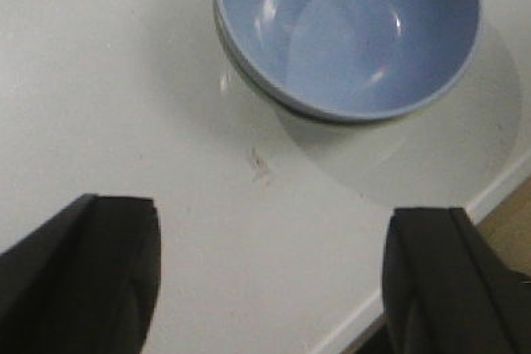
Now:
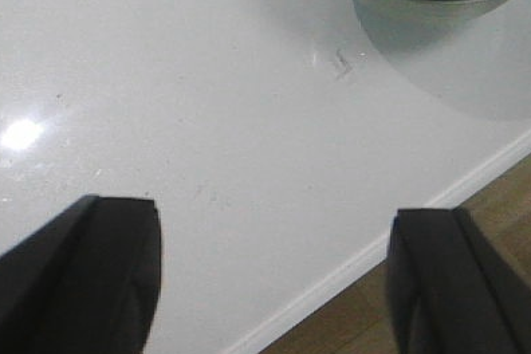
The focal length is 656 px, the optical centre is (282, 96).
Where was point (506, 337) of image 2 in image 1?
on the gripper
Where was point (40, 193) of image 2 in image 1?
out of view
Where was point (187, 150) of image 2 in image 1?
hidden
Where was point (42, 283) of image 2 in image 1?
on the gripper
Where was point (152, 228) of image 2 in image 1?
on the gripper
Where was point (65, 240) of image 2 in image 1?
on the gripper
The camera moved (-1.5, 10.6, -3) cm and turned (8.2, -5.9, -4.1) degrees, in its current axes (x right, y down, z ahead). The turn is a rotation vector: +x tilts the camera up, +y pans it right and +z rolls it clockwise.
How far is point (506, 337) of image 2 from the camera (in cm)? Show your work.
Same point in image 1: it moves with the camera, so can't triangulate
Depth: about 8.1 cm
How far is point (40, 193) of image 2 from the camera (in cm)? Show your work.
Same point in image 1: out of view, so can't triangulate
Depth: about 34.5 cm
